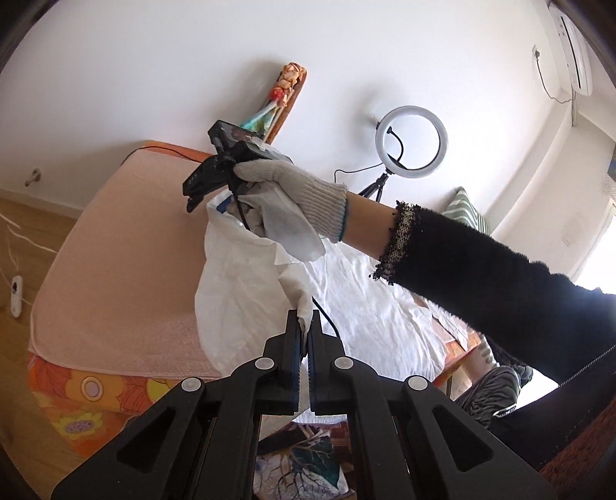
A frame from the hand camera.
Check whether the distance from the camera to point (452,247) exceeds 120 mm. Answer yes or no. yes
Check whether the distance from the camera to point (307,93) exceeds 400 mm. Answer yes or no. yes
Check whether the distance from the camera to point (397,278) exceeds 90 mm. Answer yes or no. yes
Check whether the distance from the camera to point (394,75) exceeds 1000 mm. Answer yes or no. no
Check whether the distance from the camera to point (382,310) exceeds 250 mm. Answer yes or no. yes
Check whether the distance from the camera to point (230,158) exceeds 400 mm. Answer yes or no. no
